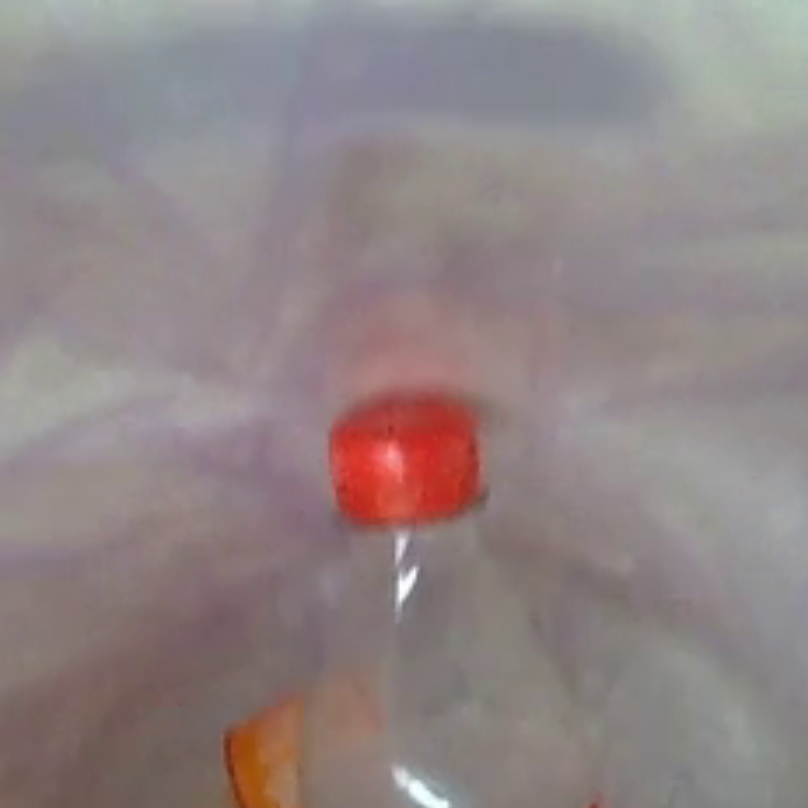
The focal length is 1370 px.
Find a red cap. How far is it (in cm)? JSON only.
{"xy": [404, 452], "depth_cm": 26.2}
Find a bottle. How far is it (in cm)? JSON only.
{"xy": [449, 778], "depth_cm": 27.3}
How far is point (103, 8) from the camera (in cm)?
15.5
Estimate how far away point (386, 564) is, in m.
0.28
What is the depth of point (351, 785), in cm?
27.6
